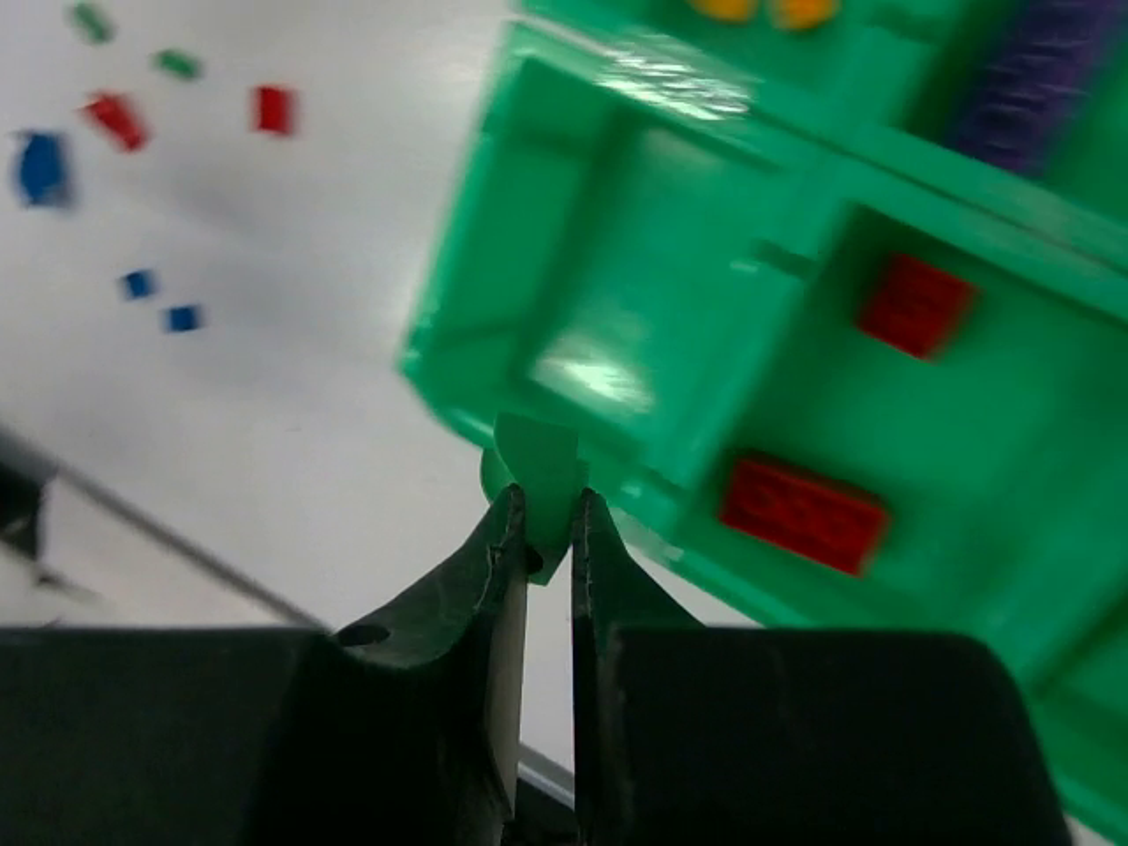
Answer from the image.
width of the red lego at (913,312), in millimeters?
Around 31 mm
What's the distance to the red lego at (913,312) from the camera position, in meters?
Around 0.261 m
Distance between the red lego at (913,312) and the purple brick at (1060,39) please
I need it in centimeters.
Around 9.6 cm
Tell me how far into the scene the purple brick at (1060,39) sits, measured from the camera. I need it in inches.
Around 8.8 in
